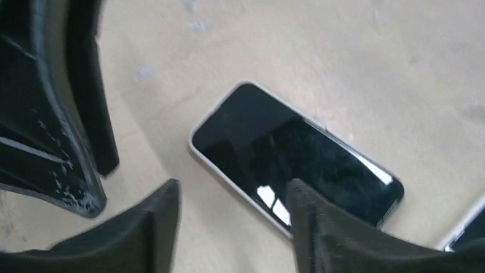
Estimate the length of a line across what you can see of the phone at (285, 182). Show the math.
Actual span ~ 7.5 cm
Opposite edges: (264, 215), (322, 128)
Span in the image = sqrt((322 - 264)**2 + (215 - 128)**2) = 105 px
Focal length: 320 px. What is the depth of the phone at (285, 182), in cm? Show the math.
Distance from the camera = focal length * actual span / span in the image = 320 * 7.5 / 105 = 22.9 cm
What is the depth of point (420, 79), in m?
0.239
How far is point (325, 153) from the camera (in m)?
0.223
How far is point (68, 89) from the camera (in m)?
0.128
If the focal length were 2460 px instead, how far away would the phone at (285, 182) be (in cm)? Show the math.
Distance from the camera = focal length * actual span / span in the image = 2460 * 7.5 / 105 = 175.7 cm
